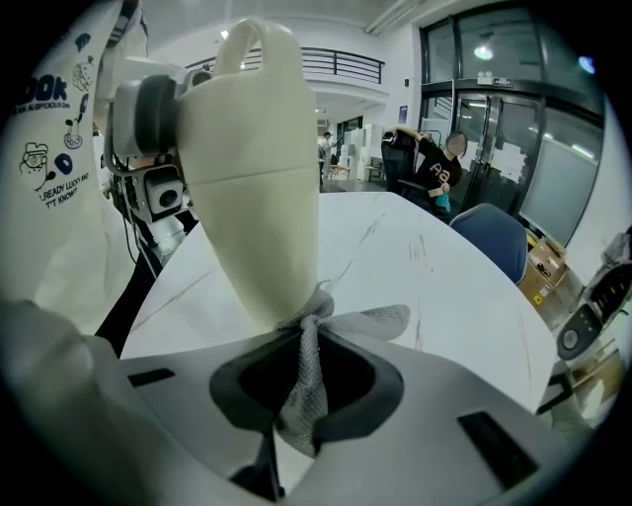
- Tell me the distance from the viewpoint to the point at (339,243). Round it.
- Depth: 28 centimeters.
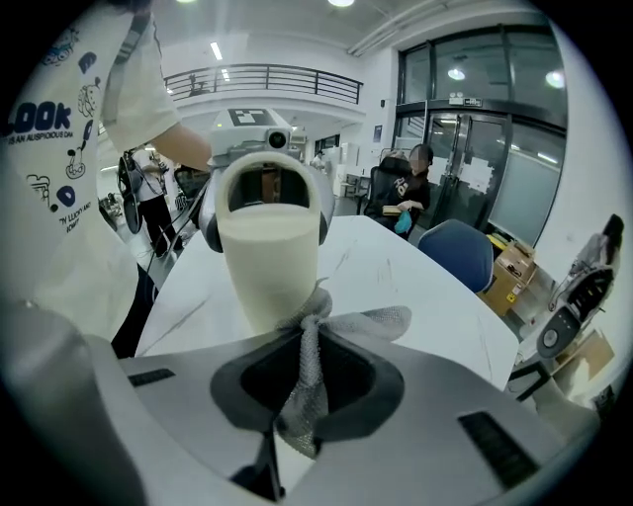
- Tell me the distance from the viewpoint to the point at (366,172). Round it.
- Depth: 363 centimeters.
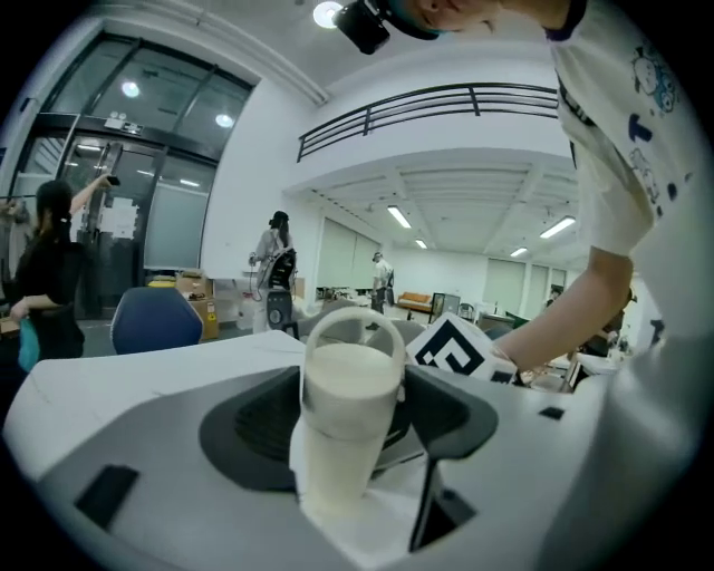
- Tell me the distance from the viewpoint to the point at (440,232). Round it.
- Depth: 454 centimeters.
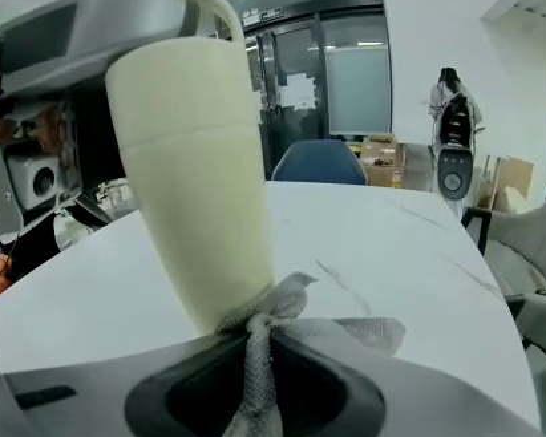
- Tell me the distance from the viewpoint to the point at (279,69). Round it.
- Depth: 269 centimeters.
